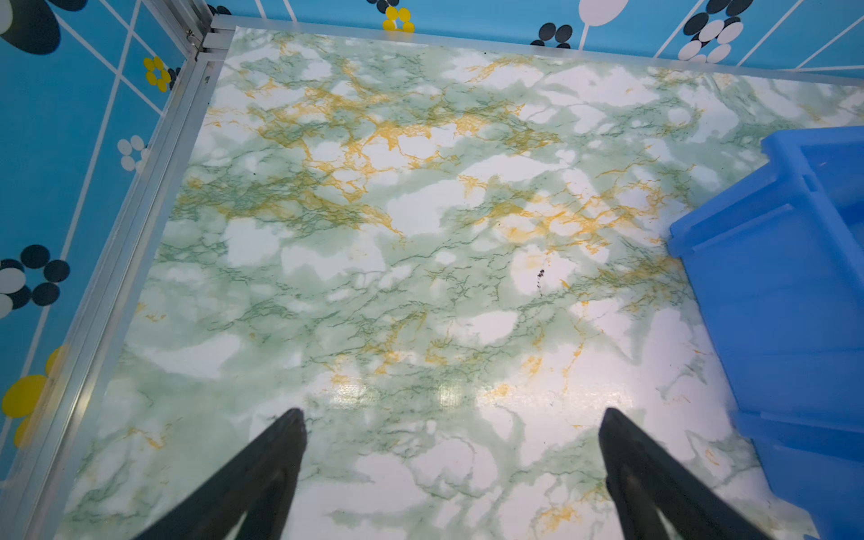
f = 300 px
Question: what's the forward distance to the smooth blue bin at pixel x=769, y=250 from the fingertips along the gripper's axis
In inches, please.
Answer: 4.9 inches more.

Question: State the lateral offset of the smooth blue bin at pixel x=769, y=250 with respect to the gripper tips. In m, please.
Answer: Around 0.226 metres right.

